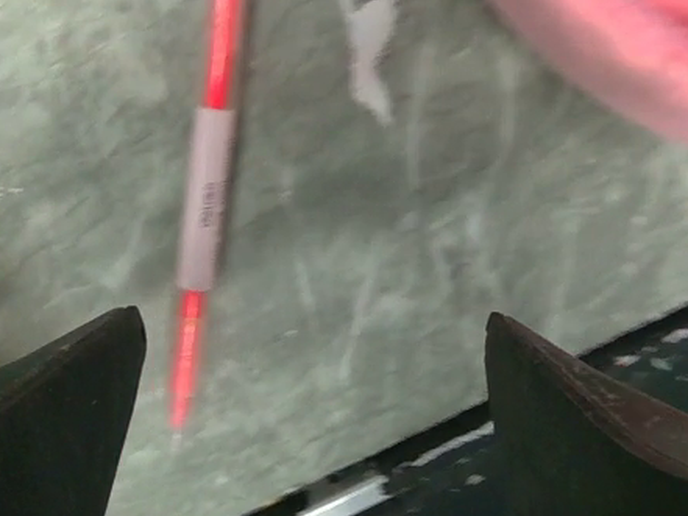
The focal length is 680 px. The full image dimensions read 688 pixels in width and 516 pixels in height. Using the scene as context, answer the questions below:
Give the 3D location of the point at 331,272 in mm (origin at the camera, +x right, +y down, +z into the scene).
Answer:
(-4, 4, 198)

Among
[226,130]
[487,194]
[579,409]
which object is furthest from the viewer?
[487,194]

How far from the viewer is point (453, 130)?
192 mm

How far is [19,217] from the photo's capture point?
0.170 m

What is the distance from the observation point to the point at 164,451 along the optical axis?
20.5 centimetres

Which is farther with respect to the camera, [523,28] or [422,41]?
[422,41]

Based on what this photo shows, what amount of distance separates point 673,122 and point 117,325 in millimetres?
128

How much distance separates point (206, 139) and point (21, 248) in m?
0.056

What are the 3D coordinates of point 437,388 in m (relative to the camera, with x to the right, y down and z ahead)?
(0.031, 0.043, 0.223)

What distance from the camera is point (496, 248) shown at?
0.209m

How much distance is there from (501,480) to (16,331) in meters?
0.169

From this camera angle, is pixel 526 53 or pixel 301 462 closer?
pixel 526 53

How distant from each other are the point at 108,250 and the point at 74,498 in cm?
8.2

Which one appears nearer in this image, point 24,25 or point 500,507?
point 24,25

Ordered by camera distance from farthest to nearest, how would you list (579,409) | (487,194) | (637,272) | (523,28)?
(637,272), (487,194), (523,28), (579,409)

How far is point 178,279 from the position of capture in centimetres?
18.6

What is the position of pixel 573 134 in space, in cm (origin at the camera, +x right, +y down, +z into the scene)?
(6.9, -3.7, 20.1)

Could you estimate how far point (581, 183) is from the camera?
20.9cm

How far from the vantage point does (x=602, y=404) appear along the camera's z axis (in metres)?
0.094

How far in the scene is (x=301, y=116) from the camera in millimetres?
179

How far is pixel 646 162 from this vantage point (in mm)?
212

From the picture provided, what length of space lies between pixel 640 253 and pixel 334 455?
122 millimetres

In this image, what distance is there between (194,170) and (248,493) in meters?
0.108
